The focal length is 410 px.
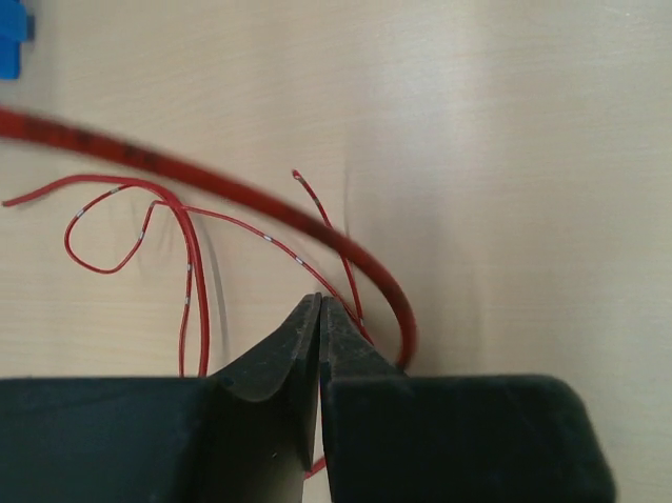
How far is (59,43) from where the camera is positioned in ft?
0.614

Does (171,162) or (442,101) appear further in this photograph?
(171,162)

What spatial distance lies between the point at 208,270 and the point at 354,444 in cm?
15.0

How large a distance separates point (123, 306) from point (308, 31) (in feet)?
0.468

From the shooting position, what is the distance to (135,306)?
0.614ft

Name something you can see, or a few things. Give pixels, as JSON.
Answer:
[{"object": "thicker-looking blurred red cable", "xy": [210, 180]}, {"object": "thin red cable", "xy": [189, 277]}]

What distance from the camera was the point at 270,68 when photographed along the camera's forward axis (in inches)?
5.96

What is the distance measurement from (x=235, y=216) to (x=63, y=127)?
4.00 inches

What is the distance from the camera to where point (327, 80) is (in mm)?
144

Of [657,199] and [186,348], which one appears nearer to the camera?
[657,199]

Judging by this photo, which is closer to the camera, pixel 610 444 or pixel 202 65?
pixel 610 444

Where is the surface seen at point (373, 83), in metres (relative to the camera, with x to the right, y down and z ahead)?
(0.013, -0.056, 0.138)

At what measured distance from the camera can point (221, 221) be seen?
6.52 inches

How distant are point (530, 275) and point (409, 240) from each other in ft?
0.129

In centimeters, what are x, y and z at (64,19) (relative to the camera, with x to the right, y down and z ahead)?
(-12.1, -10.4, 18.4)

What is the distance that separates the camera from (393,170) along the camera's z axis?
0.139m

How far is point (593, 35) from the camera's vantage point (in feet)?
0.377

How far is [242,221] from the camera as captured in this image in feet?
0.532
